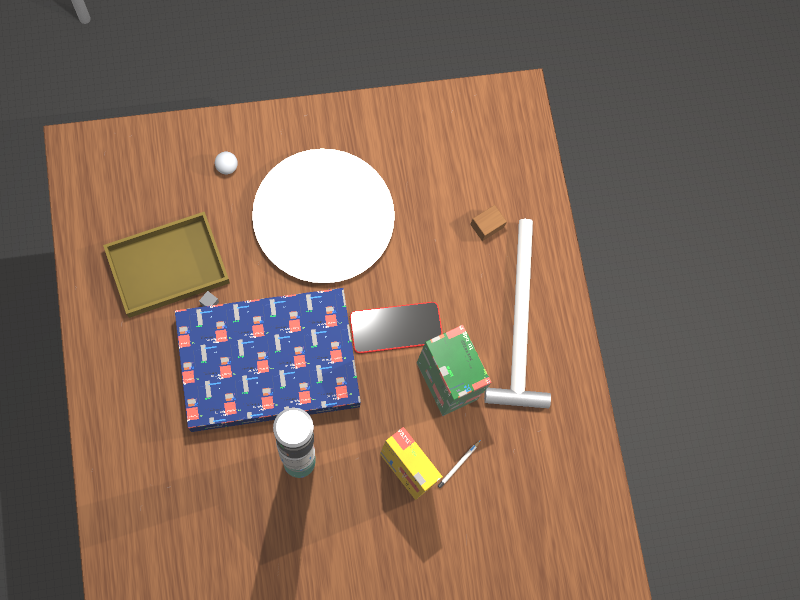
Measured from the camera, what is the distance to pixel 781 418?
2720 mm

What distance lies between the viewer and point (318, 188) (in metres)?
1.98

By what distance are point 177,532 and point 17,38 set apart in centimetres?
157.9

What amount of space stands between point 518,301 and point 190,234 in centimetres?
58.2

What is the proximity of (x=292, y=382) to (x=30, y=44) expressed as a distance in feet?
4.84

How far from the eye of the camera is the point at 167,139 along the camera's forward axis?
1.99 meters

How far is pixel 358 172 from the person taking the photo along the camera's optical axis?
1982mm

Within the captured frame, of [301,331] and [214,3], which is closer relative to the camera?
[301,331]

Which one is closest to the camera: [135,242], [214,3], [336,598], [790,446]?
[336,598]

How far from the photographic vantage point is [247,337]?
1855mm

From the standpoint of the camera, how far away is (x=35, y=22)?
9.342 feet

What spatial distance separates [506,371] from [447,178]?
1.197ft

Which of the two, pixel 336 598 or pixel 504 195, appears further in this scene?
pixel 504 195

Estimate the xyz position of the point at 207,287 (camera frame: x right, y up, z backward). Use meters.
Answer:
(-0.328, 0.021, -1.903)

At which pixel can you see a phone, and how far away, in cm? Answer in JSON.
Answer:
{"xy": [394, 327], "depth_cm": 192.0}

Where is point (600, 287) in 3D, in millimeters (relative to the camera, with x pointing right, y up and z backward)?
(498, 31, -2773)

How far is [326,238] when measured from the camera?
1957 millimetres

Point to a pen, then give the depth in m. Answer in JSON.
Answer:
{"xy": [458, 465], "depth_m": 1.869}

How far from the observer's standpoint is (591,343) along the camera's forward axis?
1.95 meters
